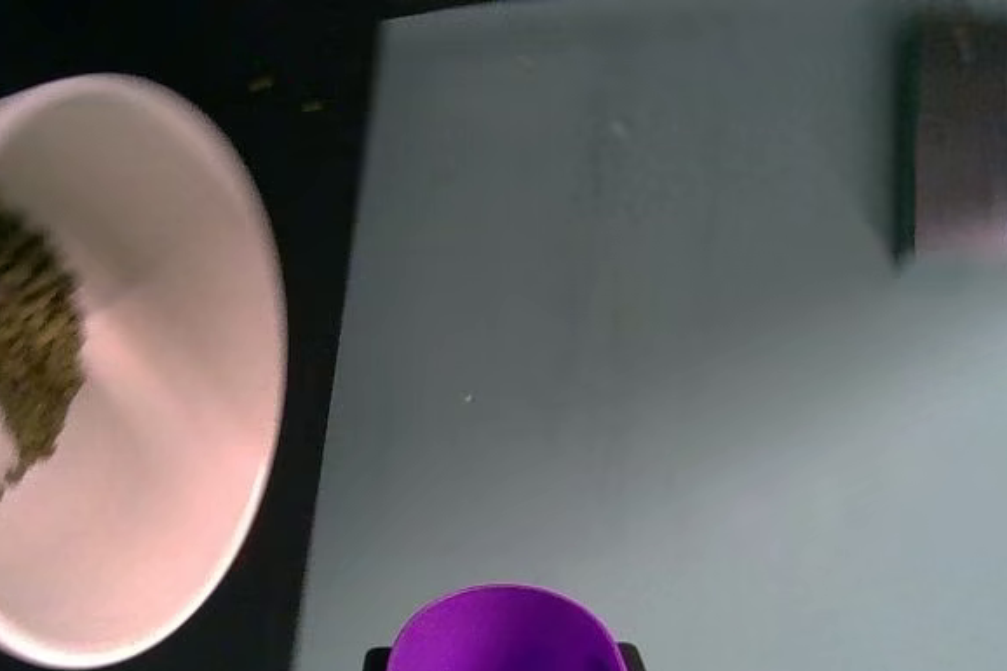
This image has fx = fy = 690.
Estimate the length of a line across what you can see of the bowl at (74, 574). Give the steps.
Real size ≈ 12.1 cm
Edges: (91, 75), (91, 666)
Size in the image = 666 − 75 = 591 px
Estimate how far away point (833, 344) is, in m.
0.707
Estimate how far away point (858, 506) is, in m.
0.680
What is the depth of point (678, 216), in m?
0.752
